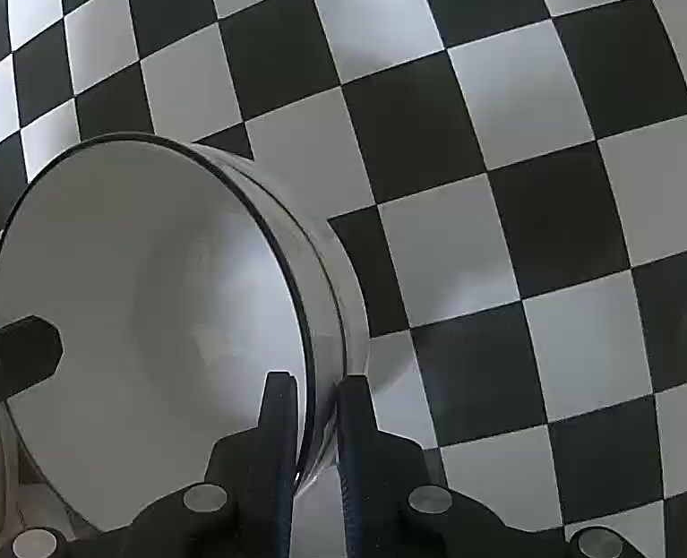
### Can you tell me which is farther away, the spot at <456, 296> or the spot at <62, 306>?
The spot at <456, 296>.

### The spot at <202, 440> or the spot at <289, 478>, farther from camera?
The spot at <202, 440>.

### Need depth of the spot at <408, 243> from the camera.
18 centimeters.

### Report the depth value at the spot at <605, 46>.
16 centimeters.

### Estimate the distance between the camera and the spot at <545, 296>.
17 centimeters.

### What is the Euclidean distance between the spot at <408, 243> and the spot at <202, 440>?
9 centimeters.

